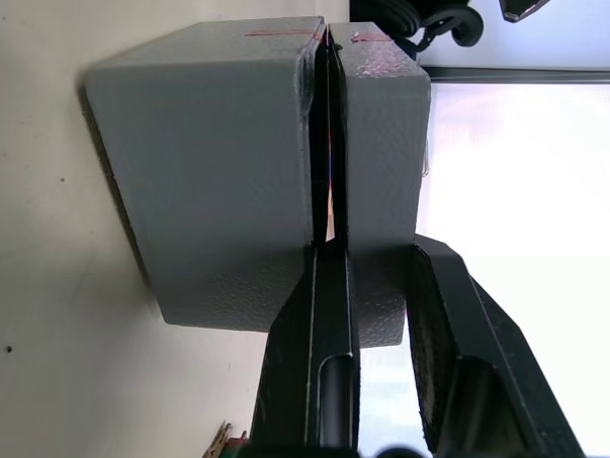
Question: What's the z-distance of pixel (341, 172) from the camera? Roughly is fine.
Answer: 9 centimeters

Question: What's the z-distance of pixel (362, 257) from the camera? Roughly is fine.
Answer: 9 centimeters

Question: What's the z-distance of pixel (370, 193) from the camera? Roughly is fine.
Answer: 8 centimeters

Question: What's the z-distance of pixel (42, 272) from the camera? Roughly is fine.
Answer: 7 centimeters

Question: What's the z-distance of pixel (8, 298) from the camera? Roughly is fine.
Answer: 6 centimeters

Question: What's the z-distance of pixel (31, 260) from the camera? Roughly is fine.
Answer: 7 centimeters

